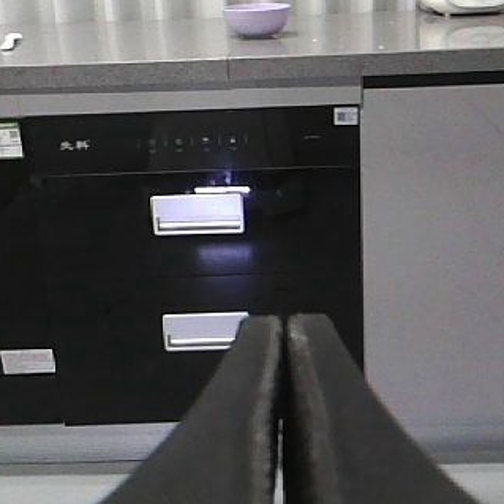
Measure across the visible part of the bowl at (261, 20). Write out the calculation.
Physical size ≈ 11.4 cm
Edge pixels: (226, 20), (286, 20)
Apparent size = 286 - 226 = 60 px
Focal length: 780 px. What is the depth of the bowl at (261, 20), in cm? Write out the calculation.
Distance = focal length × physical size / apparent size = 780 × 11.4 / 60 = 148.2 cm
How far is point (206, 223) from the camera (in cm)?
140.5
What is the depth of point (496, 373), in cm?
148.7
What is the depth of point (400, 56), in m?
1.288
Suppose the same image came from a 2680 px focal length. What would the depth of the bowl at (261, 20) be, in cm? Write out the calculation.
Distance = focal length × physical size / apparent size = 2680 × 11.4 / 60 = 509.2 cm
